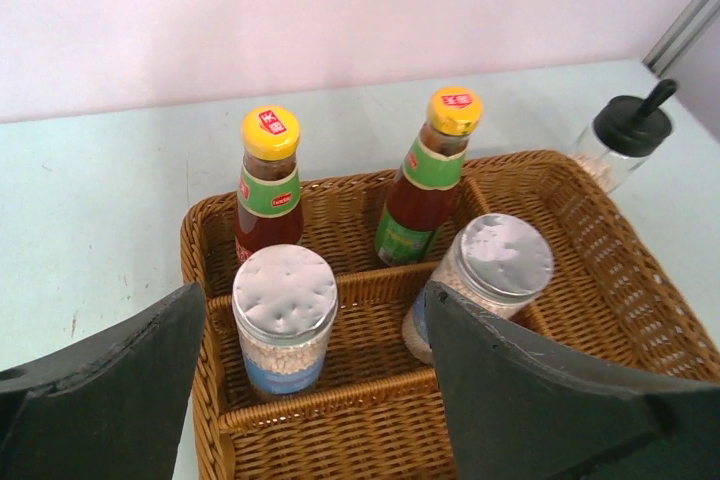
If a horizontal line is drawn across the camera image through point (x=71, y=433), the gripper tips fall above it.
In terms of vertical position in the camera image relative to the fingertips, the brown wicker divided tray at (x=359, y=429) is further down.
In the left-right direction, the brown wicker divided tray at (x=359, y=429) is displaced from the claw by 3.3 centimeters right.
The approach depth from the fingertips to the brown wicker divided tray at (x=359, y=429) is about 1.9 centimeters.
